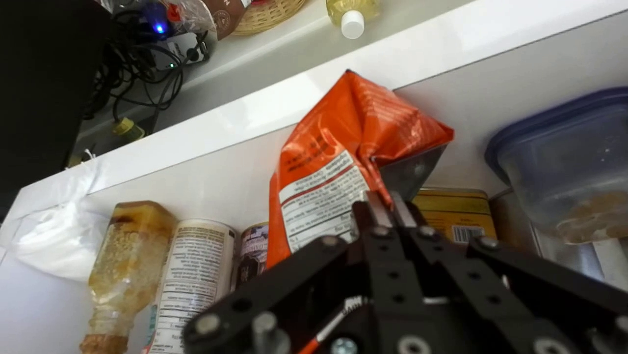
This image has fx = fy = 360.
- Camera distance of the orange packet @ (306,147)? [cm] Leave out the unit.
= 18.2
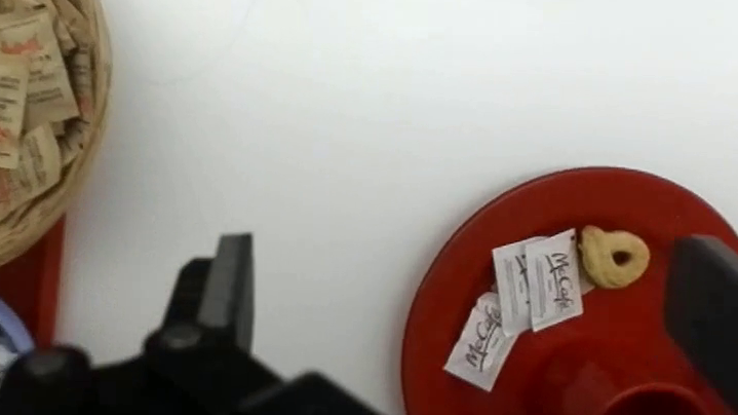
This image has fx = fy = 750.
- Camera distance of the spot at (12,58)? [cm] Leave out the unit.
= 41.1
